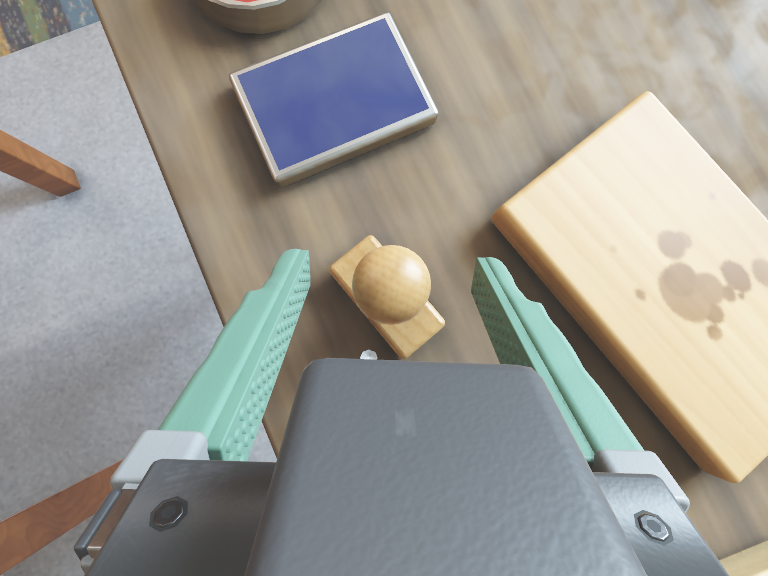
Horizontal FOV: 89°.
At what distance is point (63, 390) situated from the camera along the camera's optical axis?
894 millimetres

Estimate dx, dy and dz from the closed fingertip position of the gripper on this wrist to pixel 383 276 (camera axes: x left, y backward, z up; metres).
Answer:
(0.004, 0.027, -0.003)

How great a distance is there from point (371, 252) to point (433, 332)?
0.224ft

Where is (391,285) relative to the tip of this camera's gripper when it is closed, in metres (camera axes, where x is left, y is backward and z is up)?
(0.001, 0.028, -0.006)

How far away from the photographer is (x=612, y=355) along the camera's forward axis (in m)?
0.206

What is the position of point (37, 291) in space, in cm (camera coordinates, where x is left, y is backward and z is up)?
(81.5, -91.8, -0.8)

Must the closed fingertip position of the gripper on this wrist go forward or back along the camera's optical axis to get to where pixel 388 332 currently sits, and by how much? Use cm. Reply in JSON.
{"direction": "forward", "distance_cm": 2.9}

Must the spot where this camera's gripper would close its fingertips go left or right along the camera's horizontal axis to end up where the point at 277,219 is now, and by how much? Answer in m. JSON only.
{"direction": "left", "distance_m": 0.064}

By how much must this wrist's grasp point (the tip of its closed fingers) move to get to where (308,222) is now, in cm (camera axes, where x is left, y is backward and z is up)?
(4.6, -5.2, 3.0)

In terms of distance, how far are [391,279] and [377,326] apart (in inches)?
2.50

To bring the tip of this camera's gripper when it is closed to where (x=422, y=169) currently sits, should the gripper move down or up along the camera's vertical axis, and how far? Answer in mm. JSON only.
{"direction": "up", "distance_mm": 61}

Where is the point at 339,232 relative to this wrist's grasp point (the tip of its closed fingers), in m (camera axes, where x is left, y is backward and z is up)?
(0.029, -0.052, 0.024)

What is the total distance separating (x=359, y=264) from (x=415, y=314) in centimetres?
2.9

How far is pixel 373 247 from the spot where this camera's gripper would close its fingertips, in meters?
0.038

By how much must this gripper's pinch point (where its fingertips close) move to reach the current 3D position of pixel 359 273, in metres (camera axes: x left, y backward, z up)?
(0.013, 0.022, -0.002)

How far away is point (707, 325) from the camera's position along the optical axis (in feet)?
0.649

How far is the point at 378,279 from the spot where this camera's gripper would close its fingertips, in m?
0.027

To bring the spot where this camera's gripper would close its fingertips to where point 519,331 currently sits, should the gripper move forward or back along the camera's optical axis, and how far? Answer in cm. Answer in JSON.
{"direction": "back", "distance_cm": 5.2}

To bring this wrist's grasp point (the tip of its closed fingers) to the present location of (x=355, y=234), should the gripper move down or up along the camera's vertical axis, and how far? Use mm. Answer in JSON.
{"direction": "up", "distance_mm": 23}

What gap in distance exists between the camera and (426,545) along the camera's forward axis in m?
0.030
